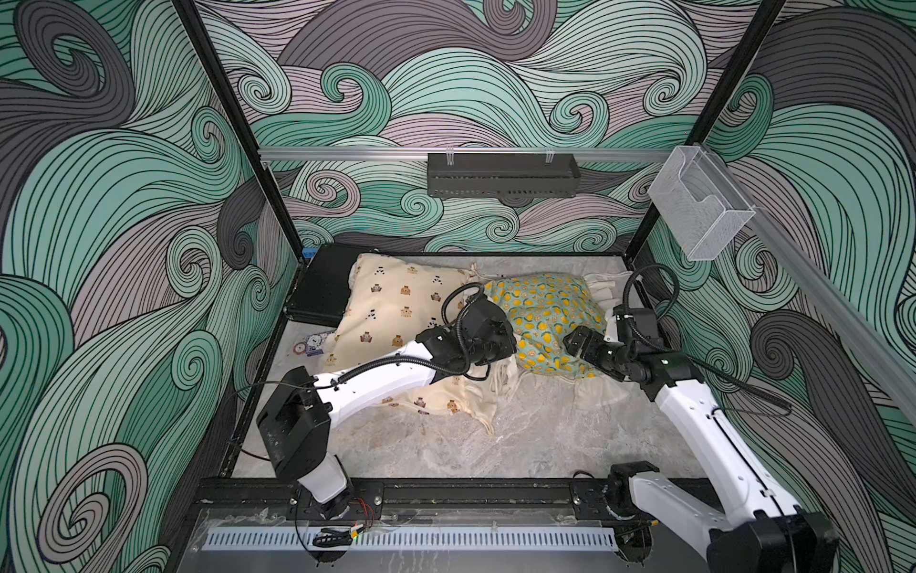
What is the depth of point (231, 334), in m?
0.897
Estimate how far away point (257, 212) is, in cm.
101.4
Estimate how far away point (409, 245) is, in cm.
124.4
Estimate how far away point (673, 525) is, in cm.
53.6
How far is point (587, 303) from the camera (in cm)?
98.4
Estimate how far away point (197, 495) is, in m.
0.758
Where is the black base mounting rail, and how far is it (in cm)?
(408, 500), 76.2 cm
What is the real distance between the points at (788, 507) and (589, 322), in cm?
56.3
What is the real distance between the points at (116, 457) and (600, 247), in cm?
137.3
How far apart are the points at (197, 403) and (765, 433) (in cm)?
124.7
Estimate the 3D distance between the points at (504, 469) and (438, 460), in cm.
15.3
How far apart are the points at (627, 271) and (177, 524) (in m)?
1.370
